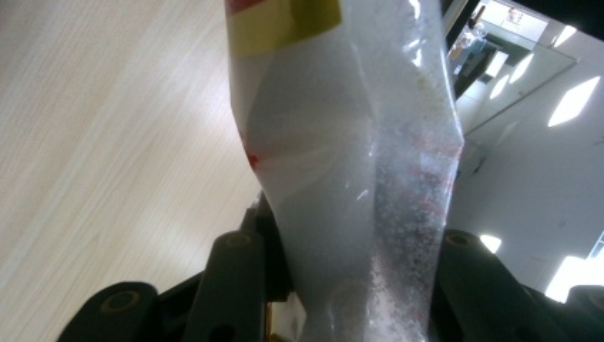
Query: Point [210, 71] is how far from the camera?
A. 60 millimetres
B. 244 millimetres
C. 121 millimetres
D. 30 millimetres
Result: B. 244 millimetres
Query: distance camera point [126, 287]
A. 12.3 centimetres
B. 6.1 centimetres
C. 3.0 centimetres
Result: B. 6.1 centimetres
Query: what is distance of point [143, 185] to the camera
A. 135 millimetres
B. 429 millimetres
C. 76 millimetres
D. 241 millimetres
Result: D. 241 millimetres
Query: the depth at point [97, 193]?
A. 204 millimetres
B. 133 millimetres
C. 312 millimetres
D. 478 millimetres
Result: A. 204 millimetres
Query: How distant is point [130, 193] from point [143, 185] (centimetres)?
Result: 1.2 centimetres
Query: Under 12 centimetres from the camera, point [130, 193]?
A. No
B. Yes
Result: A. No
